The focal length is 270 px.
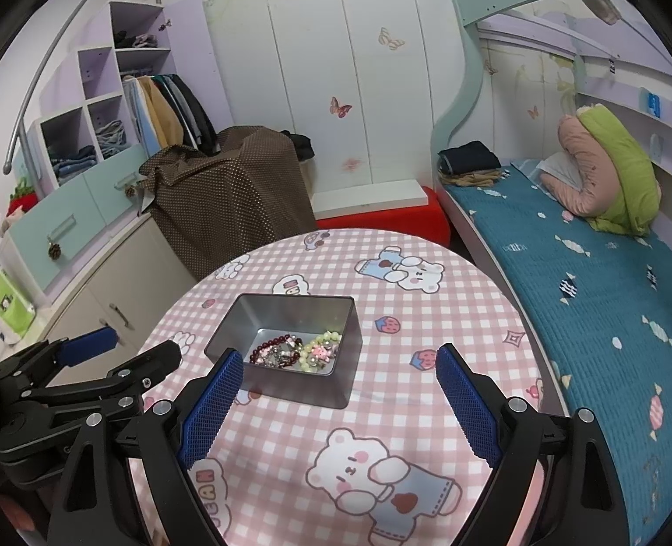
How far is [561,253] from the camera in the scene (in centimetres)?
73.4

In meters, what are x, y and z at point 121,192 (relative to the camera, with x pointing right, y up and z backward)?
(-0.865, 0.331, -0.801)

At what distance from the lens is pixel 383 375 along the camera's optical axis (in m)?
0.269

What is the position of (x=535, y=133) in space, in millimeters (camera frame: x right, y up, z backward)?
(1275, 910, -1213)

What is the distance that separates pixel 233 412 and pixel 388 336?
7.92 inches

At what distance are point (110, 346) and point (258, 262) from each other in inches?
14.01

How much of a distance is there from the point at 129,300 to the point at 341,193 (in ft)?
4.090

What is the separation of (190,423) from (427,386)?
0.786 feet

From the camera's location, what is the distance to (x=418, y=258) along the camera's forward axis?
41.3cm

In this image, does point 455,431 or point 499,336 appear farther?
point 499,336

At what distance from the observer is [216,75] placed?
3.716ft

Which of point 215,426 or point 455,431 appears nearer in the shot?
point 215,426

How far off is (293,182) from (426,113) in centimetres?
88.8

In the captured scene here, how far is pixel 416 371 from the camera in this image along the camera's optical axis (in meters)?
0.263

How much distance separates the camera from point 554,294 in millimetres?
607

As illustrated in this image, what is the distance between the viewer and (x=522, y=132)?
4.067 ft

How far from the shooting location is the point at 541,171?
43.05 inches

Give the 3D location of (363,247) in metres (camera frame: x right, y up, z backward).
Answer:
(0.047, 0.044, -0.465)

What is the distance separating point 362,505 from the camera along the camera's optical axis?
16.4 centimetres

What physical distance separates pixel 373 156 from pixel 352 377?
1.484 m

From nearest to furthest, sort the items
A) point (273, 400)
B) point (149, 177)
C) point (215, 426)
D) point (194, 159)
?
1. point (215, 426)
2. point (273, 400)
3. point (149, 177)
4. point (194, 159)

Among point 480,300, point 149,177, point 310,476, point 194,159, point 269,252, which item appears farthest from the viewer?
point 194,159

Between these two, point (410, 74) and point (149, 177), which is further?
point (410, 74)
